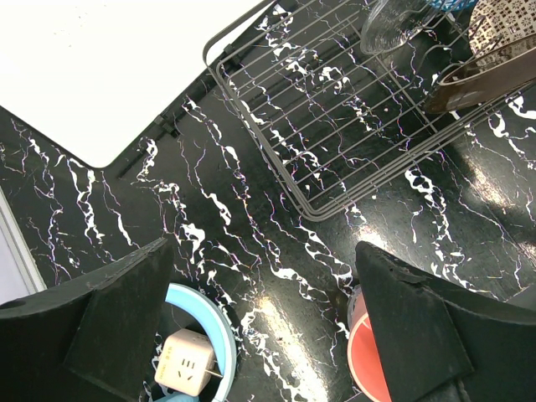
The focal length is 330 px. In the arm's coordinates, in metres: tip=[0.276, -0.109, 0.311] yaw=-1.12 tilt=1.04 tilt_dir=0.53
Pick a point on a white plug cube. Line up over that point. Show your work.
White plug cube: pixel (187, 358)
Going straight down, the gripper lands at: (296, 256)
Offset right in the image: about -0.128 m
Offset up in the image: about -0.122 m
Image right, in the arm's axes = (cos(yaw), sin(yaw)) = (cos(-1.12), sin(-1.12)) = (0.436, -0.900)
Image up, in the arm's axes = (-sin(yaw), cos(yaw)) = (0.900, 0.436)
Move = offset right * image right + offset up * image up = -0.128 * (0.436, -0.900) + (-0.122) * (0.900, 0.436) = (-0.166, 0.062) m
Goal = tip + move = (0.276, -0.109) + (-0.166, 0.062) = (0.110, -0.047) m
Distance to move = sqrt((-0.166)^2 + 0.062^2) = 0.177 m
Lined up to begin with (within 0.02 m)? 0.177 >= 0.02, so no
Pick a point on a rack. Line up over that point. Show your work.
Rack: pixel (333, 116)
Going straight down, the gripper lands at: (296, 256)
Offset right in the image: about 0.055 m
Offset up in the image: about 0.197 m
Image right, in the arm's axes = (cos(yaw), sin(yaw)) = (cos(-1.12), sin(-1.12)) = (0.436, -0.900)
Image up, in the arm's axes = (-sin(yaw), cos(yaw)) = (0.900, 0.436)
Move = offset right * image right + offset up * image up = 0.055 * (0.436, -0.900) + 0.197 * (0.900, 0.436) = (0.201, 0.036) m
Goal = tip + move = (0.276, -0.109) + (0.201, 0.036) = (0.477, -0.073) m
Distance to move = sqrt(0.201^2 + 0.036^2) = 0.204 m
Lined up to begin with (within 0.02 m)? 0.204 >= 0.02, so no
